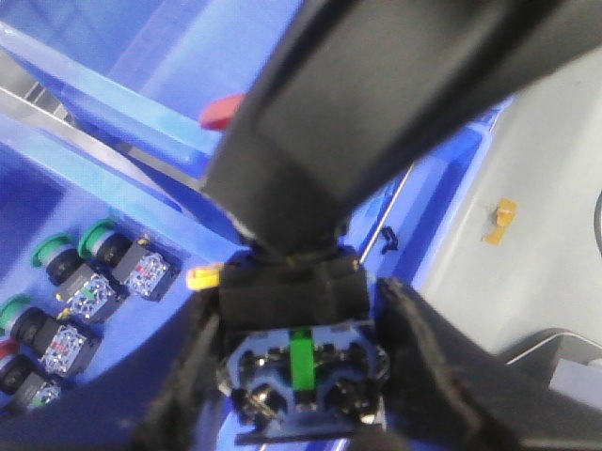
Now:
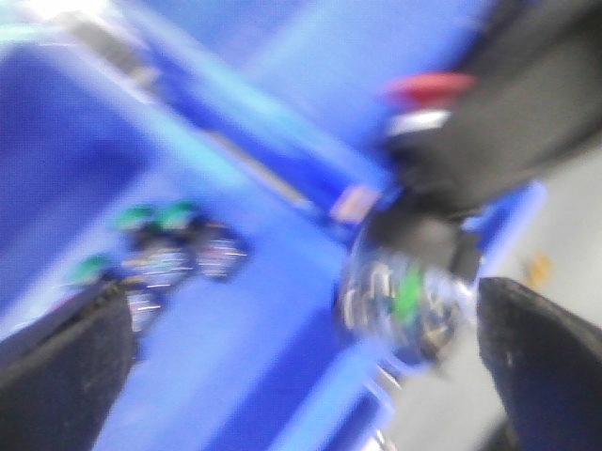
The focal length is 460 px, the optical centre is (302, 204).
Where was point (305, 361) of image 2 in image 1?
hidden
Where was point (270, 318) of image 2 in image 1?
hidden
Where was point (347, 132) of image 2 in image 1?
hidden
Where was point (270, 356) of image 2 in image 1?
hidden
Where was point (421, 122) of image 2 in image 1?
moved
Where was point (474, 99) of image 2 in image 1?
moved
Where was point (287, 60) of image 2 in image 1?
[183, 49]
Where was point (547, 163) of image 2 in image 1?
moved
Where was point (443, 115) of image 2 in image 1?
moved
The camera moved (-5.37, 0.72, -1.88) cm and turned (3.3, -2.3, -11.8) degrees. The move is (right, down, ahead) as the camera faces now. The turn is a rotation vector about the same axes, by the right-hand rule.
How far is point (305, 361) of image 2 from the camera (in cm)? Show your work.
Same point in image 1: hidden, so can't triangulate
Depth ≈ 38.9 cm
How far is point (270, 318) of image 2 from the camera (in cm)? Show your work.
Same point in image 1: hidden, so can't triangulate
Depth ≈ 40.3 cm
